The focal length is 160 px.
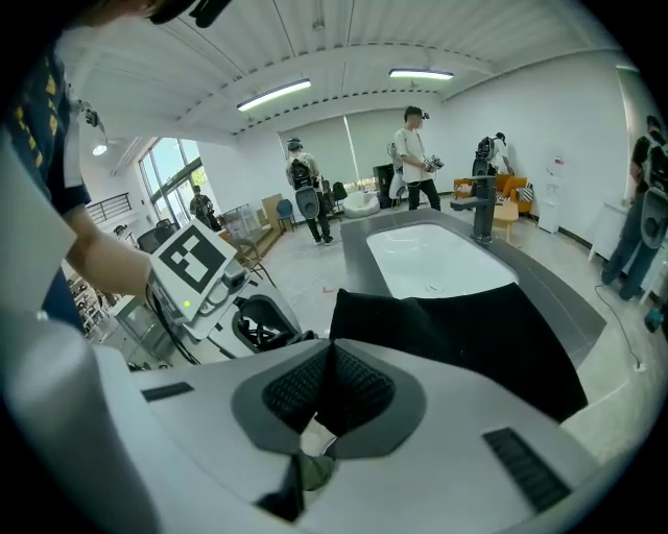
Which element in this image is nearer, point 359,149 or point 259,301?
point 259,301

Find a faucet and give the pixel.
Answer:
[481, 202]

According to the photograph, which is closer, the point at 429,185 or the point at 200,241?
the point at 200,241

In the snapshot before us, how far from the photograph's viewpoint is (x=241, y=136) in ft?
10.675

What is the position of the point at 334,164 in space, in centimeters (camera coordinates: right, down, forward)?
(3.3, -281.2, 389.8)

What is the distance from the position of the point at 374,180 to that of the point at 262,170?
3.161 metres

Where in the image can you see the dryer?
[261,325]

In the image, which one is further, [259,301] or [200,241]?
[259,301]

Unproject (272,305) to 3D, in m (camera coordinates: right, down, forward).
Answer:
(-0.088, 0.056, 0.218)

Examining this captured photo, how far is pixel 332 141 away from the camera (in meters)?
3.565

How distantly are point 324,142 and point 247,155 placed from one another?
214.6cm

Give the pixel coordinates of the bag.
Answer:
[459, 334]

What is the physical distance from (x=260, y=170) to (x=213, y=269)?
4.923 m

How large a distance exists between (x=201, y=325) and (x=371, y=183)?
482.0 centimetres

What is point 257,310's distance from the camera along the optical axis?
225mm

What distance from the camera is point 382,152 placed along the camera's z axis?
367.2 cm

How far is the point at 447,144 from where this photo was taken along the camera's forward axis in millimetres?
3094

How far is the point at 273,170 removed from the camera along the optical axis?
3.831m

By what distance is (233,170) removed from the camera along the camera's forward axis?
3670 millimetres

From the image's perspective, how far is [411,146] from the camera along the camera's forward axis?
5.836 feet
